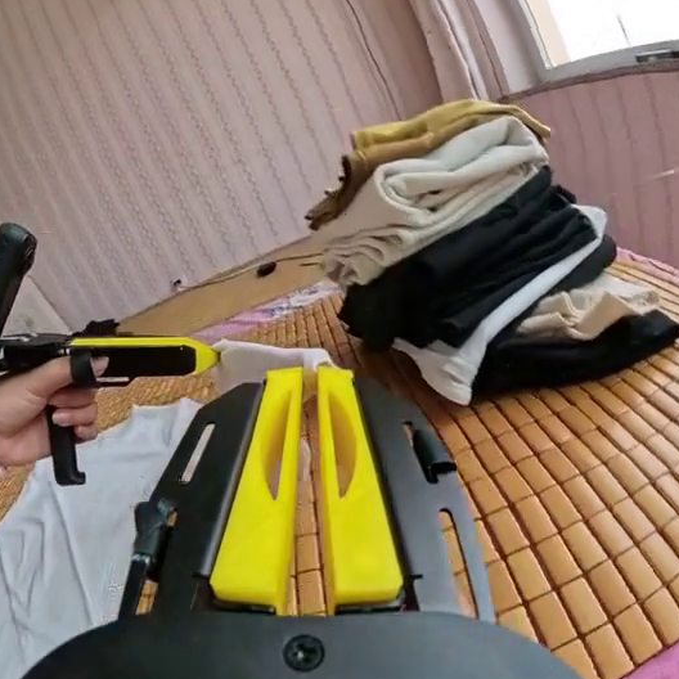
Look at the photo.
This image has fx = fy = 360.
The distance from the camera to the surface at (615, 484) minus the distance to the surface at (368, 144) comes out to -14.5 centimeters.
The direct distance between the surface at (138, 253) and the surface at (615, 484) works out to 213.2 centimeters.
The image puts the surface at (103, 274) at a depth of 179.5 centimeters.
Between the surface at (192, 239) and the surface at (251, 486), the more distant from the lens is the surface at (192, 239).
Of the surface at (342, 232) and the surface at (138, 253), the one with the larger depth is the surface at (138, 253).
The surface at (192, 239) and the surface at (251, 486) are 197.5 centimeters apart.
